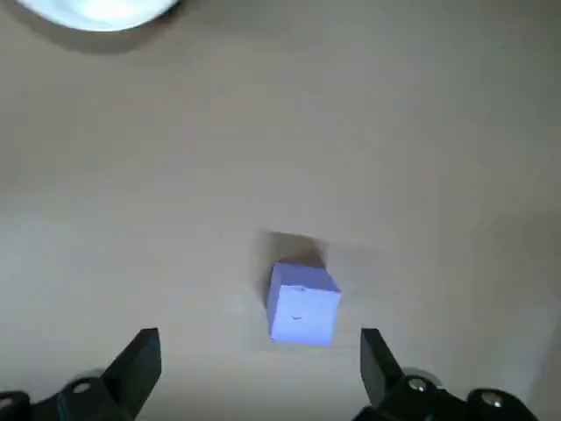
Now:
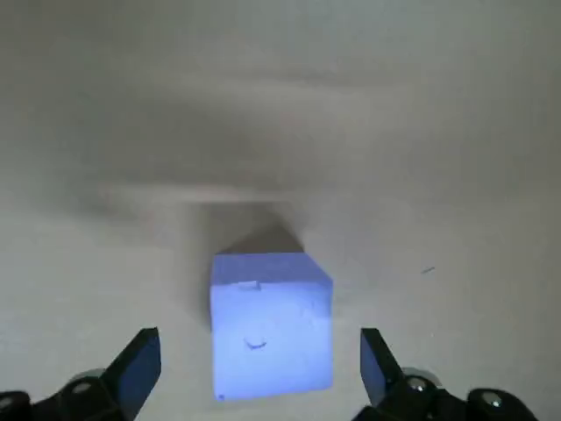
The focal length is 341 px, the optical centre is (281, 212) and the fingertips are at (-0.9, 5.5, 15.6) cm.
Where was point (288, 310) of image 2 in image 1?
[317, 304]
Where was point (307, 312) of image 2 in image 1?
[327, 307]
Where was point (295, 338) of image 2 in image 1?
[319, 318]
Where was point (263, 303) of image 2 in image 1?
[306, 298]
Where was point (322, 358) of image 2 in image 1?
[331, 329]
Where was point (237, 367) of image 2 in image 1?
[287, 327]
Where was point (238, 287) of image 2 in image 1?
[293, 287]
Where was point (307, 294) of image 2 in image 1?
[326, 296]
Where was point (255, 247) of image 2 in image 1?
[298, 261]
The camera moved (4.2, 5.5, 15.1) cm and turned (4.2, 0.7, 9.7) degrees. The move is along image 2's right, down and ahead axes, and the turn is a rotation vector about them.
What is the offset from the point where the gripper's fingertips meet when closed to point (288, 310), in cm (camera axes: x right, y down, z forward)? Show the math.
In image 1: (317, 304)
Lens distortion: small
Corrected for the turn = (317, 304) rotated by (-4.2, -0.7, -9.7) degrees = (331, 324)
Shift in x = 331 - 288 = 43 px
Pixels from centre = 331 - 281 = 50 px
Depth = (focal length * move right - pixels from centre * move ahead) / shift = (341 * 4.2 - 50 * 15.1) / 43 = (1432.2 - 755) / 43 = 677.2 / 43 = 15.7 cm
Right of the camera = (x - centre x) * depth / focal length = (288 - 281) * 15.7 / 341 = 0.3 cm
Down from the camera = (y - centre y) * depth / focal length = (310 - 212) * 15.7 / 341 = 4.5 cm
Offset = (right, down, depth) - fingertips = (0.3, 4.5, 15.7) - (-0.9, 5.5, 15.6) = (1.2, -1.0, 0.1) cm
Between the fingers? yes
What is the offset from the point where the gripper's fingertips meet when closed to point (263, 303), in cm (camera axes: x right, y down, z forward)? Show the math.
In image 1: (306, 298)
Lens distortion: small
Corrected for the turn = (306, 298) rotated by (-4.2, -0.7, -9.7) degrees = (319, 320)
Shift in x = 319 - 263 = 56 px
Pixels from centre = 319 - 281 = 38 px
Depth = (focal length * move right - pixels from centre * move ahead) / shift = (341 * 4.2 - 38 * 15.1) / 56 = (1432.2 - 573.8) / 56 = 858.4 / 56 = 15.3 cm
Right of the camera = (x - centre x) * depth / focal length = (263 - 281) * 15.3 / 341 = -0.8 cm
Down from the camera = (y - centre y) * depth / focal length = (303 - 212) * 15.3 / 341 = 4.1 cm
Offset = (right, down, depth) - fingertips = (-0.8, 4.1, 15.3) - (-0.9, 5.5, 15.6) = (0.1, -1.4, -0.3) cm
Between the fingers? maybe
